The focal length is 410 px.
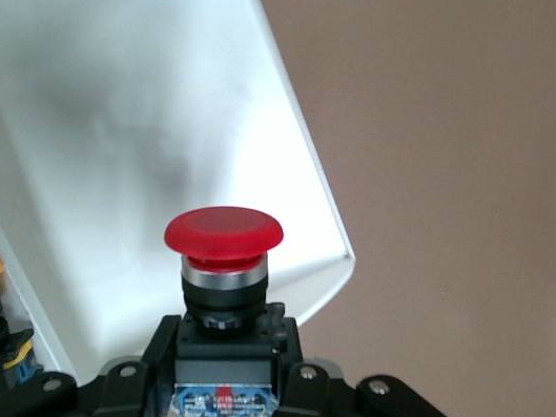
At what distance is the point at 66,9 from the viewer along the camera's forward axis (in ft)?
0.828

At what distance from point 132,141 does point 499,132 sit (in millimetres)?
398

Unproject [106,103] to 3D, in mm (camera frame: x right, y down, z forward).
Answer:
(-115, -70, 264)

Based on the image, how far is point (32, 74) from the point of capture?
0.832ft

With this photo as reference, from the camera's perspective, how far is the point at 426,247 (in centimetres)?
47.0

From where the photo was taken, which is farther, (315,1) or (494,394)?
(494,394)

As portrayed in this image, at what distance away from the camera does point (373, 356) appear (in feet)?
1.585

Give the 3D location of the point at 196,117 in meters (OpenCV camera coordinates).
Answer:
(-0.056, -0.063, 0.274)

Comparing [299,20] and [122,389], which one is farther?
[299,20]

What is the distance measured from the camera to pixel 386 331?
0.480 meters

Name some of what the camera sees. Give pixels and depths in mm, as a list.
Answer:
- small blue label (222,403): 134 mm

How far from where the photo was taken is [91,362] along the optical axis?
0.942 ft

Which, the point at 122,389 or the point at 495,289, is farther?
the point at 495,289

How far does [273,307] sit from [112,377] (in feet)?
0.190

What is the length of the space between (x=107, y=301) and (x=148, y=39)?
0.604ft

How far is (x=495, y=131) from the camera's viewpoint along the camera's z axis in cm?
46.1

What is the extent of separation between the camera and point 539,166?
47.8 cm
